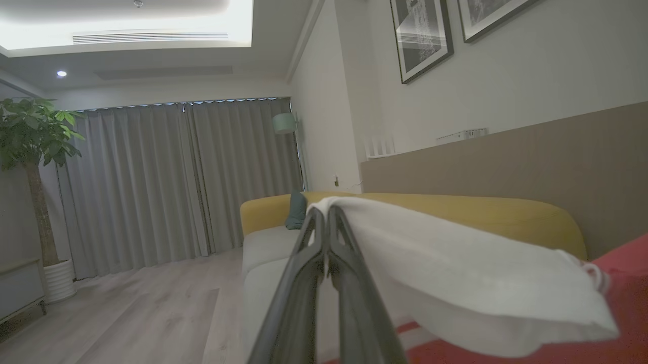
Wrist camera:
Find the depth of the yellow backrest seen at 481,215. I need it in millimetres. Approx. 652 millimetres
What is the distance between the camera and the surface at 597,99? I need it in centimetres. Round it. Approx. 75 centimetres
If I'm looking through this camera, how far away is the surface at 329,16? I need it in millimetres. Approx. 1966 millimetres
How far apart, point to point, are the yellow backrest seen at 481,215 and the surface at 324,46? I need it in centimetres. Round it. Approx. 208 centimetres
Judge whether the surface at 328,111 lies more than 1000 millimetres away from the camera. Yes
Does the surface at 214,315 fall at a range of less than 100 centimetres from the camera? No
